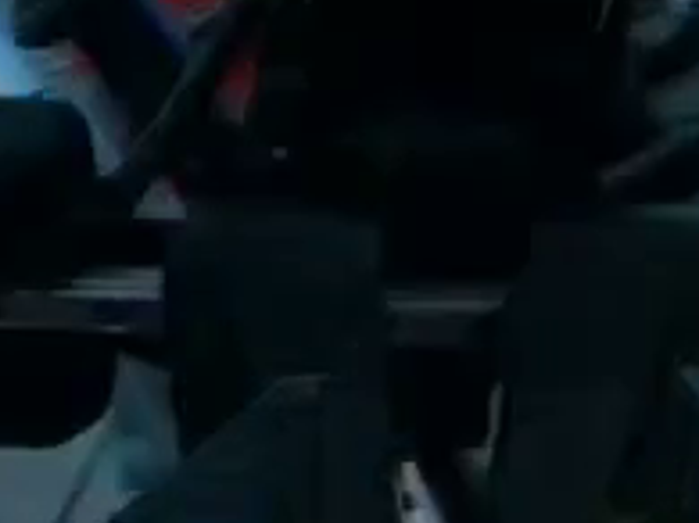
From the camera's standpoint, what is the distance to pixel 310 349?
6.13 inches

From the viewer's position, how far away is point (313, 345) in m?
0.156

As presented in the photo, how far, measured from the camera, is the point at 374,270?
158mm

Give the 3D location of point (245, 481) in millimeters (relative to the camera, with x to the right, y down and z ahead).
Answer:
(-7, 15, 83)

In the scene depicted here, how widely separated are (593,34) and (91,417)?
0.339ft

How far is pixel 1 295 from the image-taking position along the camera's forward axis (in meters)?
0.179

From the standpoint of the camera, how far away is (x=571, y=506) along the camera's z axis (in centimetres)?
14.3

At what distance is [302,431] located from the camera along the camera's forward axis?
94 millimetres

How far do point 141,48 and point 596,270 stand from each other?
393mm

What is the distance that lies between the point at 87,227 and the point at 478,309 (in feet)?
0.199

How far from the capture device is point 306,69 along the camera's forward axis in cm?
17.8

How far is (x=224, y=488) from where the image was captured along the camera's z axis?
8.2 cm

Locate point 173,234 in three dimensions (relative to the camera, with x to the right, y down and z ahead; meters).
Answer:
(-0.024, -0.004, 0.162)

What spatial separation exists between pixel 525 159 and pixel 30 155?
73mm

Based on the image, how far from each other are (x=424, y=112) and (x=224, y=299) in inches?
1.76

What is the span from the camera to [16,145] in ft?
0.543

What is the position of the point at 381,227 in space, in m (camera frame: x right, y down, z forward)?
(0.005, -0.005, 0.179)

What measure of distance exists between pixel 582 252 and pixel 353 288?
31 millimetres
